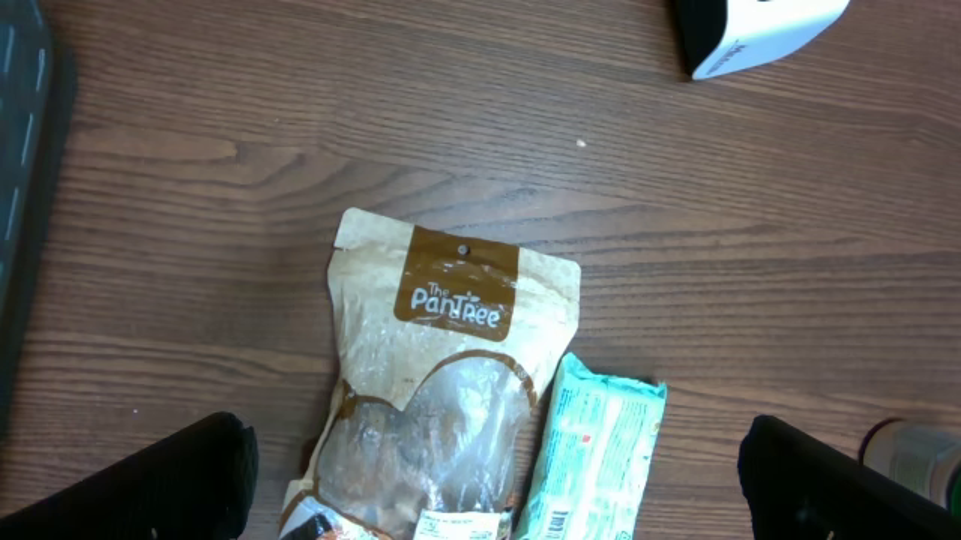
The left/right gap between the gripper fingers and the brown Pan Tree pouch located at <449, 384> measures 0.020 metres left.
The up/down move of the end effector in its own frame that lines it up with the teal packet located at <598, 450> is 0.165 metres down.
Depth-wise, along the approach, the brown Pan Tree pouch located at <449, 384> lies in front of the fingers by 0.155 metres.
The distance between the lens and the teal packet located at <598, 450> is 0.308 metres.
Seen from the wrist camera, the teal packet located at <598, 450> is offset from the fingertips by 0.072 metres right.
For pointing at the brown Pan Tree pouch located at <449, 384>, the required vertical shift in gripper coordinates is down.
